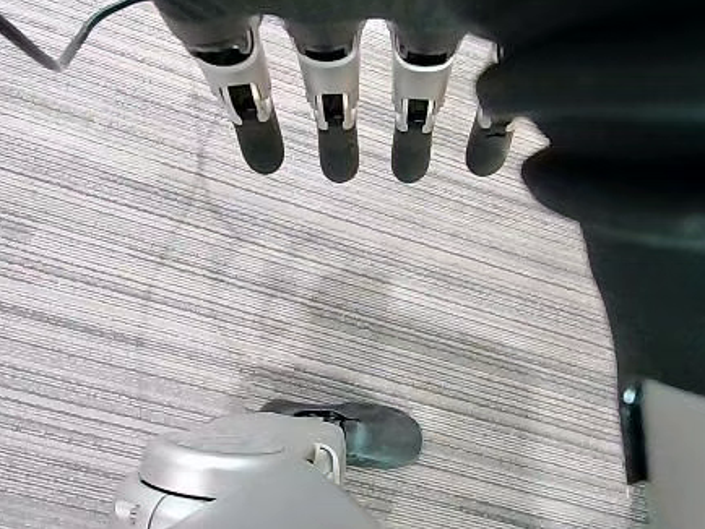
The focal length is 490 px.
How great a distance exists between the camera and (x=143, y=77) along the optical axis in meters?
0.583

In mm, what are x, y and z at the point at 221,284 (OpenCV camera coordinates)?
(-143, 22, 557)

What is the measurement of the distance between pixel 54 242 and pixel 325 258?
0.936ft

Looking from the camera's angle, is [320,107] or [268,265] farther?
[268,265]

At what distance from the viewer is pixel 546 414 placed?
571mm

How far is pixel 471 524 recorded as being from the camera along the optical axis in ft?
1.780

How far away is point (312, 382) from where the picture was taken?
0.551 meters

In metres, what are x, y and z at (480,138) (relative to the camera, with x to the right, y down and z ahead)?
(0.039, -0.039, 0.148)

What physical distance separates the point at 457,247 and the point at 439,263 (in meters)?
0.031

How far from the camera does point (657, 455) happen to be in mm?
54

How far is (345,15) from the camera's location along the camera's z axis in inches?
3.66

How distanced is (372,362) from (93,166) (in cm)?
37.8

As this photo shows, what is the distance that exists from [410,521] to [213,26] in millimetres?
550

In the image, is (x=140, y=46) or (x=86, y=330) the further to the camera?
(x=140, y=46)

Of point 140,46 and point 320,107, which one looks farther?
point 140,46

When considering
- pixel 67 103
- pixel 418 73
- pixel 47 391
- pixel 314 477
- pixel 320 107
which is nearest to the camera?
pixel 418 73

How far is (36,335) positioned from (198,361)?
0.162m

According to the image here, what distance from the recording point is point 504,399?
0.569 metres

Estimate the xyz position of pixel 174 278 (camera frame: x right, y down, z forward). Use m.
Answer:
(-0.192, 0.015, 0.553)

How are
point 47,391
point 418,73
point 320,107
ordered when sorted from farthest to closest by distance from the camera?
point 47,391
point 320,107
point 418,73

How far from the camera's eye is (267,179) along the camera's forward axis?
1.905 ft

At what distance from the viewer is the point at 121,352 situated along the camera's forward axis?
536 millimetres

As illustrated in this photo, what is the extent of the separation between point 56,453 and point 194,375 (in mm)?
145
